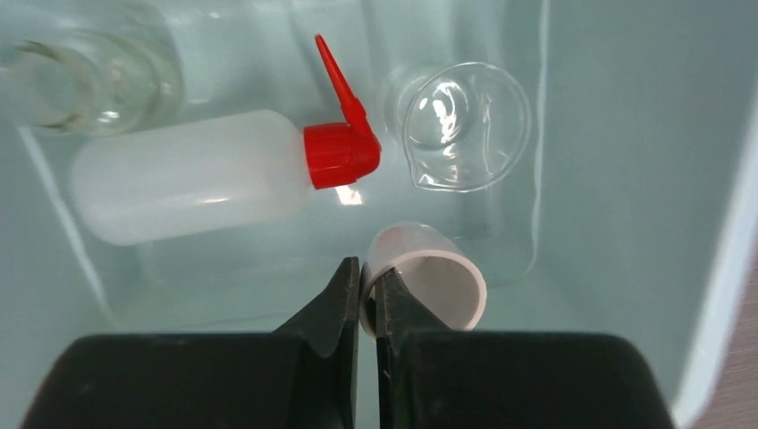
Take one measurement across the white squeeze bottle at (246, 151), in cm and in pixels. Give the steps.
True span ≈ 15.0 cm
Edge pixels: (87, 225), (358, 99)
Span in pixels = sqrt((358 - 87)^2 + (225 - 99)^2) = 299 px
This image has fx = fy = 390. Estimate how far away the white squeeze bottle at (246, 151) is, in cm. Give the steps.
Distance = focal length * true span / span in pixels = 390 * 15.0 / 299 = 19.6 cm
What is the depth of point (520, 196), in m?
0.240
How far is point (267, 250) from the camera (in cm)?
26.0
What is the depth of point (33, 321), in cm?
17.6
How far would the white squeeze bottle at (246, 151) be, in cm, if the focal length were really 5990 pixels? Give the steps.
Distance = focal length * true span / span in pixels = 5990 * 15.0 / 299 = 300.5 cm
